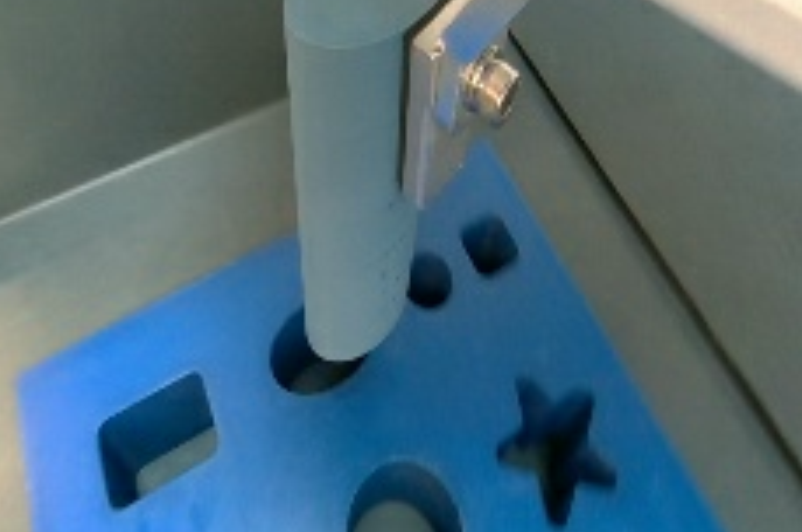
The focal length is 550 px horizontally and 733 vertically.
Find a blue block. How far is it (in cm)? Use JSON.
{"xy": [565, 523], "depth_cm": 20.1}
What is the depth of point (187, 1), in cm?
30.1
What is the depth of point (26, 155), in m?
0.303
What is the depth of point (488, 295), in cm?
24.0
